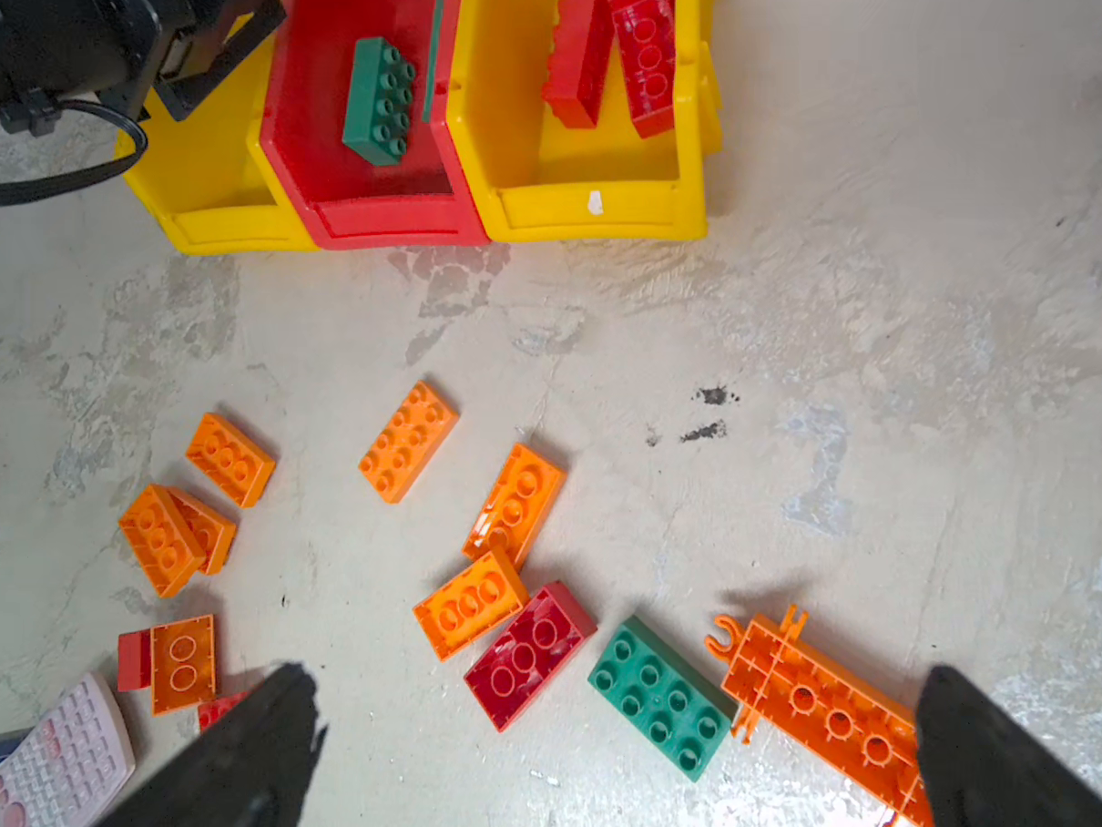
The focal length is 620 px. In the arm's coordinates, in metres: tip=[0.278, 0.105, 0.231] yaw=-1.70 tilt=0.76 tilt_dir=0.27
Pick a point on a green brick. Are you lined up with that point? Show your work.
Green brick: at (653, 686)
Spot straight below the gripper: (767, 576)
Error right in the picture ≈ -0.052 m
Error up in the picture ≈ -0.045 m
Picture right, in the arm's axes = (cos(yaw), sin(yaw)) = (cos(-1.70), sin(-1.70)) = (-0.129, -0.992)
Picture up, in the arm's axes = (-sin(yaw), cos(yaw)) = (0.992, -0.129)
Move = error right × picture right + error up × picture up = -0.052 × (-0.129, -0.992) + (-0.045) × (0.992, -0.129) = (-0.038, 0.057) m
Goal = tip + move = (0.278, 0.105) + (-0.038, 0.057) = (0.240, 0.162) m
Length of the move = √((-0.038)² + 0.057²) = 0.069 m
Lined up (within 0.02 m)? 0.069 ≥ 0.02, so no
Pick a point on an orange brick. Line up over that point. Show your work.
Orange brick: at (410, 439)
Spot straight below the gripper: (767, 576)
Error right in the picture ≈ -0.195 m
Error up in the picture ≈ 0.067 m
Picture right, in the arm's axes = (cos(yaw), sin(yaw)) = (cos(-1.70), sin(-1.70)) = (-0.129, -0.992)
Picture up, in the arm's axes = (-sin(yaw), cos(yaw)) = (0.992, -0.129)
Move = error right × picture right + error up × picture up = -0.195 × (-0.129, -0.992) + 0.067 × (0.992, -0.129) = (0.092, 0.185) m
Goal = tip + move = (0.278, 0.105) + (0.092, 0.185) = (0.370, 0.290) m
Length of the move = √(0.092² + 0.185²) = 0.207 m
Lined up to begin with (within 0.02 m)? 0.207 ≥ 0.02, so no
